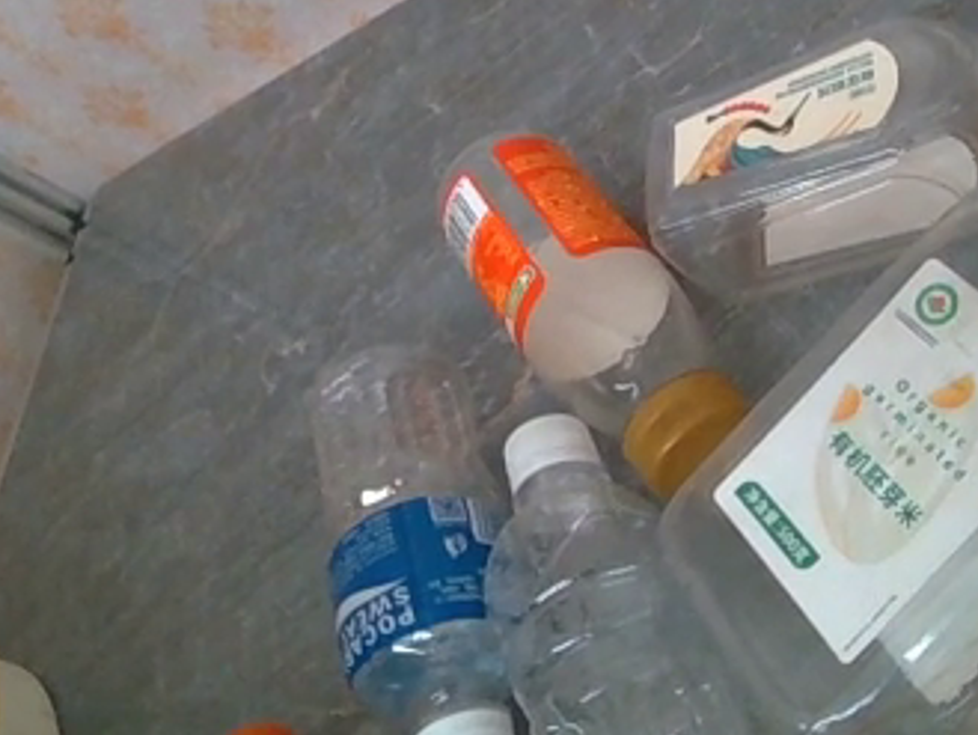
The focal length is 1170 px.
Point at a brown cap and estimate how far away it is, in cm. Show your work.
Pixel: (682, 424)
Edges: (636, 469), (727, 379)
Size in pixels = √((727 − 636)² + (469 − 379)²) = 128 px
Physical size ≈ 3.8 cm
Depth = focal length × physical size / size in pixels = 1170 × 3.8 / 128 = 34.7 cm
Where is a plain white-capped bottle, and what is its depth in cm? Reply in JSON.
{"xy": [801, 171], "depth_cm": 34.1}
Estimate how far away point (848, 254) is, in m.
0.364
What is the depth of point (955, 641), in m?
0.260
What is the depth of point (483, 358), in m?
0.482
